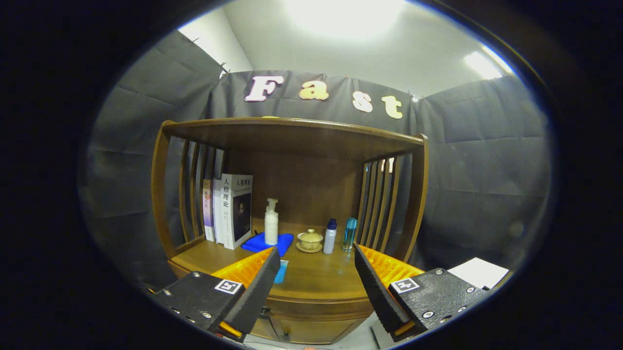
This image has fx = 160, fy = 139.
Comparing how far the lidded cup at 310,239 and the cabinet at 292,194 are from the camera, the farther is the cabinet.
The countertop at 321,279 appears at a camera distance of 323 mm.
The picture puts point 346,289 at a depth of 278 mm.
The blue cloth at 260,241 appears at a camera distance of 464 mm.
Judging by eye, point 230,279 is 76 mm from the camera.
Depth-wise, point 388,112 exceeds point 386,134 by 769 mm.
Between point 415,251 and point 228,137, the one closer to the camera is point 228,137.
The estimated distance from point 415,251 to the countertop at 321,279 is 949 mm.
